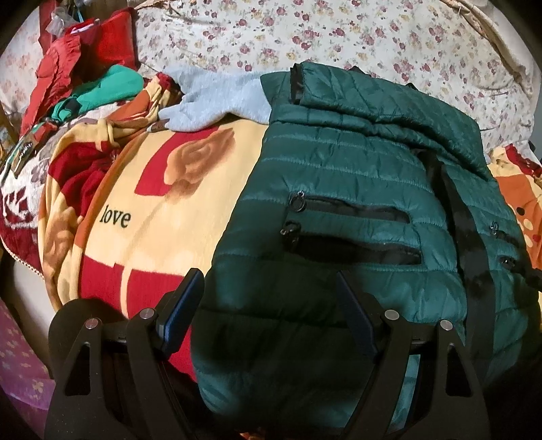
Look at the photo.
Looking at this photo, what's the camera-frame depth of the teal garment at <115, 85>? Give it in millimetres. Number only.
313
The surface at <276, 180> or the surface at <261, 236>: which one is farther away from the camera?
surface at <276, 180>
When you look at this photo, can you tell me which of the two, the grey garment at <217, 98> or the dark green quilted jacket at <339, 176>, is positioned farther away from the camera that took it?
grey garment
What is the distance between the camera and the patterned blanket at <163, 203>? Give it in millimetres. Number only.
208
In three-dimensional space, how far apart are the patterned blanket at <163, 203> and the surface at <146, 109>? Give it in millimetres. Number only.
295
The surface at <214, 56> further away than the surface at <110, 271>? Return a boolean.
True
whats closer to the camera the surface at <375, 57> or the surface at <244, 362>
surface at <244, 362>
